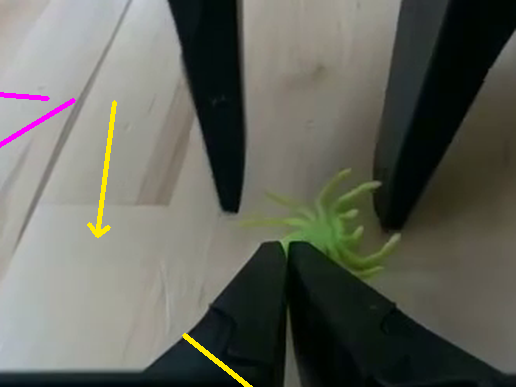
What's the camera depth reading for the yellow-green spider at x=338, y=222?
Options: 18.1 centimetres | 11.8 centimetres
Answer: 11.8 centimetres
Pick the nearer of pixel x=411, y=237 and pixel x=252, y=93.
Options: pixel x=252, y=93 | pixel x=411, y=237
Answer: pixel x=411, y=237
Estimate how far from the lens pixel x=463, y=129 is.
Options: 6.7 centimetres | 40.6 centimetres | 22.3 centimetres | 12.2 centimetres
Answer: 12.2 centimetres
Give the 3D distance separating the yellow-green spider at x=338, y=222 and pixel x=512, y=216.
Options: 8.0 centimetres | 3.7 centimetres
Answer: 3.7 centimetres
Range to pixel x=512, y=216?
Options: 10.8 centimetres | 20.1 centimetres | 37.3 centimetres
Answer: 10.8 centimetres
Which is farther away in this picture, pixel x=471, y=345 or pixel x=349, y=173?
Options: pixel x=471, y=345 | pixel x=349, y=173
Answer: pixel x=349, y=173
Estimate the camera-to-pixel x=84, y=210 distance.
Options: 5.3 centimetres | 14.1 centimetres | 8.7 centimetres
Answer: 14.1 centimetres
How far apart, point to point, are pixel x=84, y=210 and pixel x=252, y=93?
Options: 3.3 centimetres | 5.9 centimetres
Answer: 5.9 centimetres
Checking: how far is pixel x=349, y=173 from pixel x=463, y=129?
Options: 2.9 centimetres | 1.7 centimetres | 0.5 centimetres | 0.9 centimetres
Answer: 2.9 centimetres
